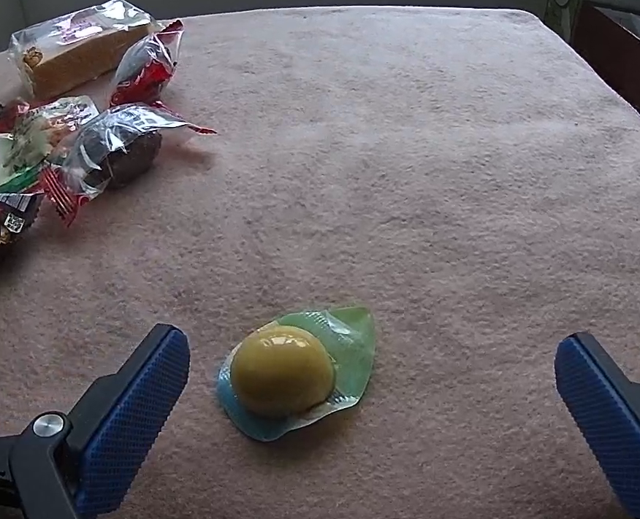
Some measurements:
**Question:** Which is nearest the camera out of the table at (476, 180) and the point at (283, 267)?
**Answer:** The point at (283, 267).

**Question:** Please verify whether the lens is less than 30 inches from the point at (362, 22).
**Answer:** Yes.

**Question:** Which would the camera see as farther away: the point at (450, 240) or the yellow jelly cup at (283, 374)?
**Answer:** The point at (450, 240).

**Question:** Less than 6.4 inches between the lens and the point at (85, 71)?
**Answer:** No.

